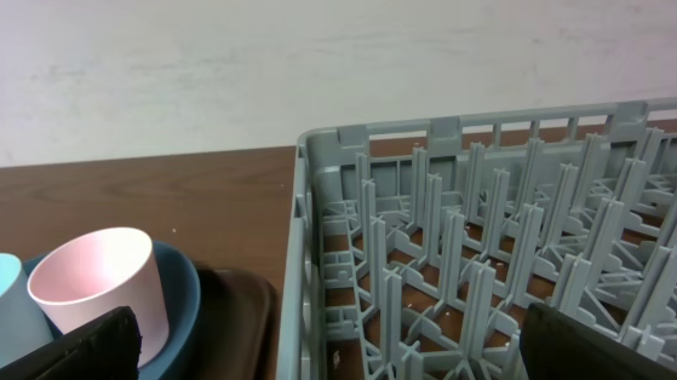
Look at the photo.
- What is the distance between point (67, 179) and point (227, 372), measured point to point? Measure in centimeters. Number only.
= 46.7
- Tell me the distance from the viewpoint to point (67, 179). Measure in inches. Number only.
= 22.4
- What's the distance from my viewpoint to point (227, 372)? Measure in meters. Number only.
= 0.270
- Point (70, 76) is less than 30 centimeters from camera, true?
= No
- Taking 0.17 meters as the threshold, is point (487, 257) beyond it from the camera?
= Yes
